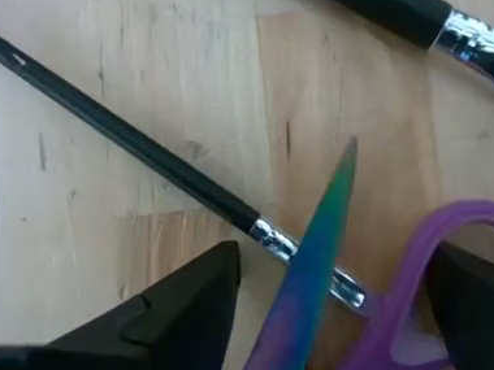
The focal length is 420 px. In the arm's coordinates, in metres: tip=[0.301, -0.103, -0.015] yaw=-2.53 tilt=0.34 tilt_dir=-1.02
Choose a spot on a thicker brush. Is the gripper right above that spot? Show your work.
Thicker brush: at (463, 42)
Spot straight below the gripper: (336, 256)
Offset right in the image ≈ 0.028 m
Offset up in the image ≈ 0.052 m
Image right, in the arm's axes = (cos(yaw), sin(yaw)) = (cos(-2.53), sin(-2.53)) = (-0.819, -0.574)
Image up, in the arm's axes = (-sin(yaw), cos(yaw)) = (0.574, -0.819)
Move = offset right * image right + offset up * image up = 0.028 * (-0.819, -0.574) + 0.052 * (0.574, -0.819) = (0.007, -0.059) m
Goal = tip + move = (0.301, -0.103) + (0.007, -0.059) = (0.308, -0.162) m
Length of the move = sqrt(0.007^2 + (-0.059)^2) = 0.059 m
Lined up (within 0.02 m)? 0.059 >= 0.02, so no
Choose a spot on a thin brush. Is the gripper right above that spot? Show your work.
Thin brush: at (126, 140)
Spot straight below the gripper: (336, 256)
Offset right in the image ≈ -0.050 m
Offset up in the image ≈ 0.029 m
Image right, in the arm's axes = (cos(yaw), sin(yaw)) = (cos(-2.53), sin(-2.53)) = (-0.819, -0.574)
Image up, in the arm's axes = (-sin(yaw), cos(yaw)) = (0.574, -0.819)
Move = offset right * image right + offset up * image up = -0.050 * (-0.819, -0.574) + 0.029 * (0.574, -0.819) = (0.058, 0.005) m
Goal = tip + move = (0.301, -0.103) + (0.058, 0.005) = (0.359, -0.098) m
Length of the move = sqrt(0.058^2 + 0.005^2) = 0.058 m
Lined up (within 0.02 m)? 0.058 >= 0.02, so no
